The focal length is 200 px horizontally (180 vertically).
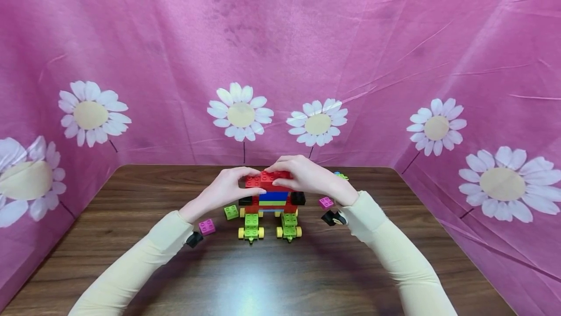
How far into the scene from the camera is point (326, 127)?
0.62m

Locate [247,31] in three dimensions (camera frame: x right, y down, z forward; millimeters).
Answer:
(-61, -299, 429)

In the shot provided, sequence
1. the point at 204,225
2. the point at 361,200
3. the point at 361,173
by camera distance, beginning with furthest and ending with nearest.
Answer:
the point at 361,173 → the point at 204,225 → the point at 361,200

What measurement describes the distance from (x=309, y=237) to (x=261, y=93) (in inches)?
17.15

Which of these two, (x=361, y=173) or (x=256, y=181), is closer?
(x=256, y=181)

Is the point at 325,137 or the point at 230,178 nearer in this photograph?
the point at 230,178

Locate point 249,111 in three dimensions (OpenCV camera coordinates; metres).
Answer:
(-0.074, -0.147, 0.572)

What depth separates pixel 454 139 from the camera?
0.56m

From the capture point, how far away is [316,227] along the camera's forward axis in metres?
0.55

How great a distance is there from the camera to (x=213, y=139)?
2.076 ft

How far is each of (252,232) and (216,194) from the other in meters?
0.18

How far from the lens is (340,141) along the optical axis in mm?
677

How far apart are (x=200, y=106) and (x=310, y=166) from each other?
361 millimetres

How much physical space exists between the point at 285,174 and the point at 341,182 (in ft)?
0.41

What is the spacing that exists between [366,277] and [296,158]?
347mm

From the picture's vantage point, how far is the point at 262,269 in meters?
0.45

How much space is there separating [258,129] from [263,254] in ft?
1.24

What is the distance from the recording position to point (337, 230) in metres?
0.54

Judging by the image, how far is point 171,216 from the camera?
0.35 metres

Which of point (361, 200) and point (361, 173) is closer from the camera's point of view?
point (361, 200)

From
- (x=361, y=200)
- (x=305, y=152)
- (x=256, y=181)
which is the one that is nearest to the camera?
(x=361, y=200)

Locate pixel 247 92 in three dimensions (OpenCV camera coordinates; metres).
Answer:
(-0.077, -0.191, 0.532)

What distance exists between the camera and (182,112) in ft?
1.83
